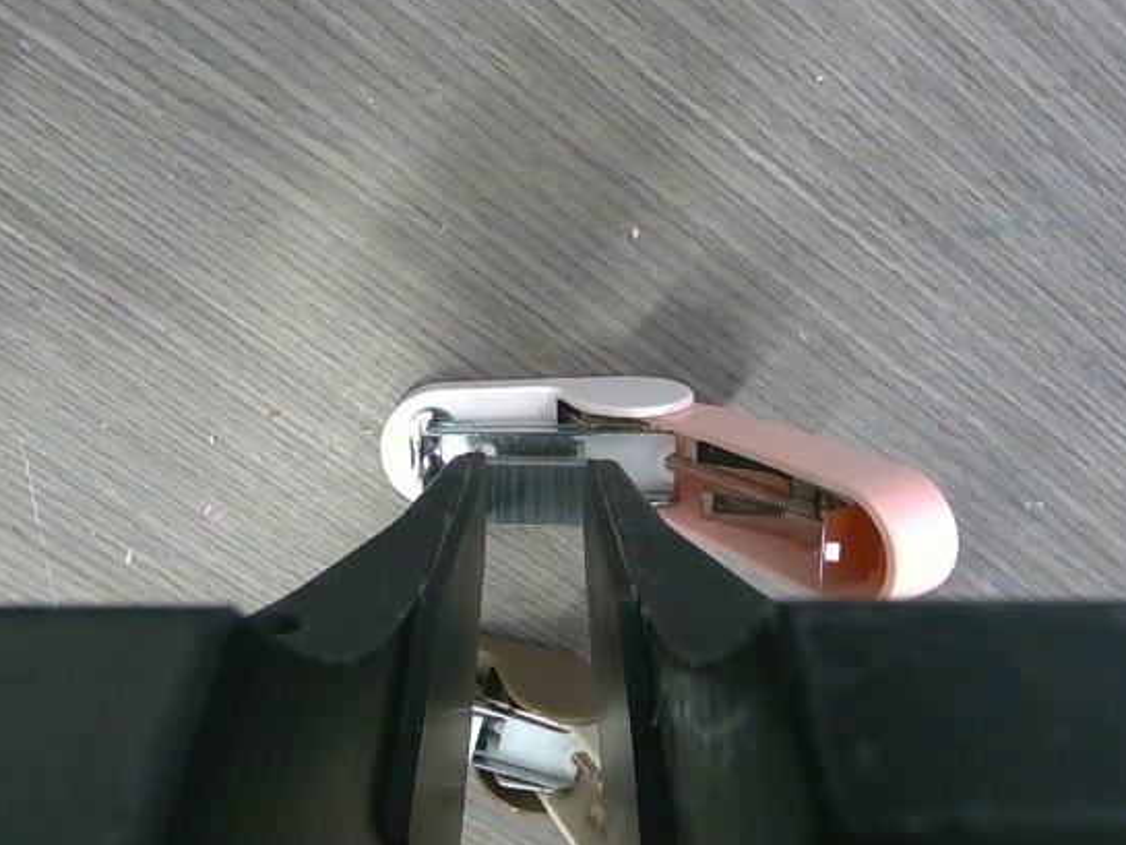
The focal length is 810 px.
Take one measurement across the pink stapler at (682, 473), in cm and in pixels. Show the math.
True span ≈ 10.9 cm
Opposite edges: (396, 410), (955, 534)
Span in pixels = √((955 - 396)² + (534 - 410)²) = 573 px
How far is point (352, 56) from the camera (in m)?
0.164
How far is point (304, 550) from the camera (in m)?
0.189
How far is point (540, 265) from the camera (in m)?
0.176
